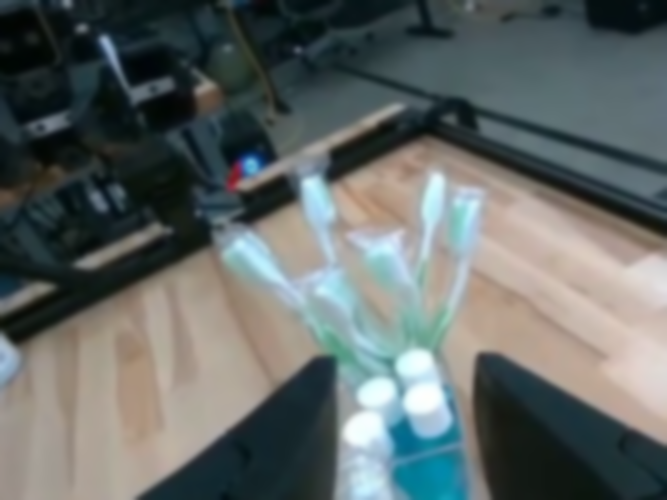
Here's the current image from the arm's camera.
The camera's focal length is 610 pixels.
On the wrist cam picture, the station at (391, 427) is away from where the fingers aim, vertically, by 13 cm down.
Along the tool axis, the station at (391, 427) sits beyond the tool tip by 19 cm.
